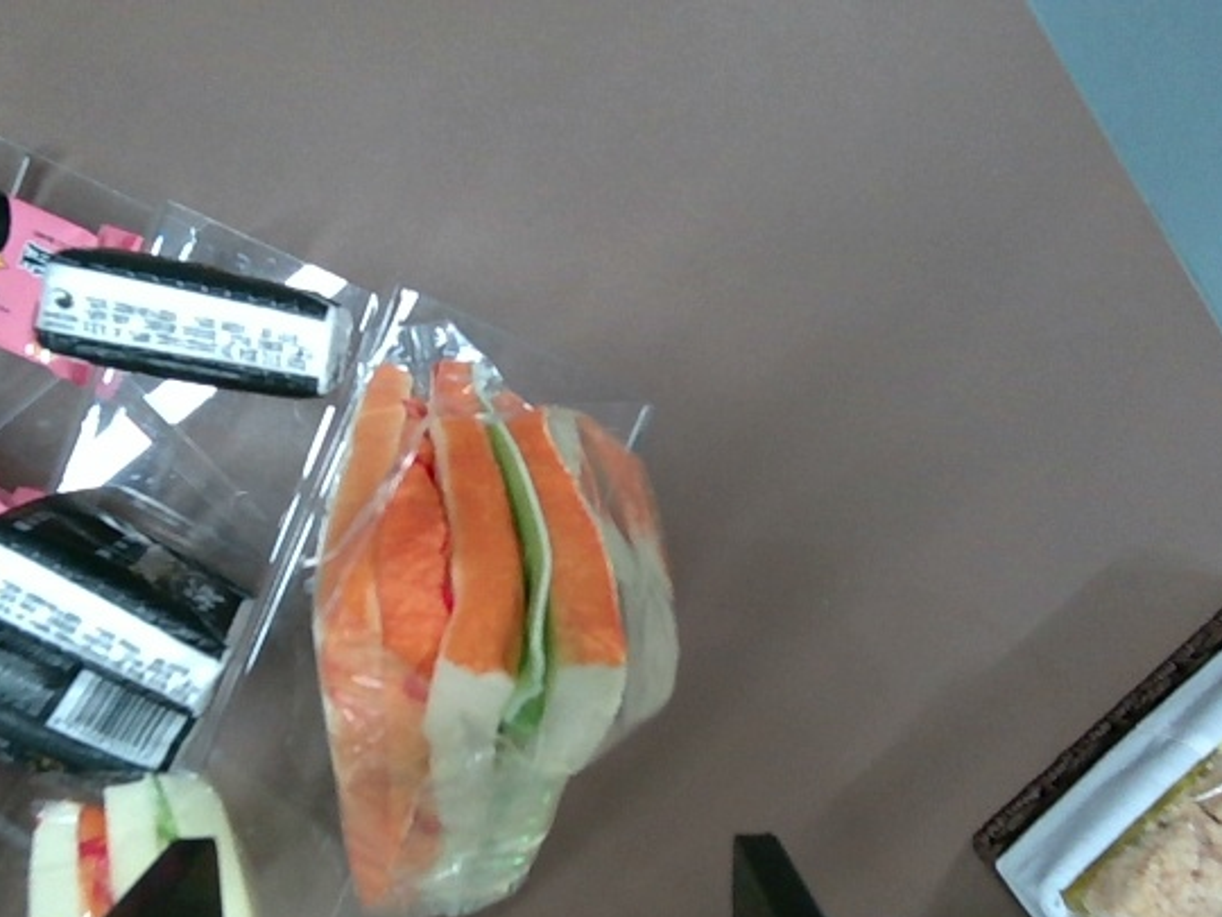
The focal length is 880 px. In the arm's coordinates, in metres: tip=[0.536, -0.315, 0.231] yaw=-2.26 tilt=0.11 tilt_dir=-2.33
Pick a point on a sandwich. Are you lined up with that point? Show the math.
Sandwich: at (483, 655)
Going straight down, the gripper lands at: (481, 799)
Offset right in the image ≈ 0.001 m
Offset up in the image ≈ 0.038 m
Image right, in the arm's axes = (cos(yaw), sin(yaw)) = (cos(-2.26), sin(-2.26)) = (-0.636, -0.772)
Image up, in the arm's axes = (-sin(yaw), cos(yaw)) = (0.772, -0.636)
Move = offset right × image right + offset up × image up = 0.001 × (-0.636, -0.772) + 0.038 × (0.772, -0.636) = (0.029, -0.025) m
Goal = tip + move = (0.536, -0.315) + (0.029, -0.025) = (0.565, -0.340) m
Length of the move = √(0.029² + (-0.025)²) = 0.038 m
Lined up (within 0.02 m)? 0.038 ≥ 0.02, so no
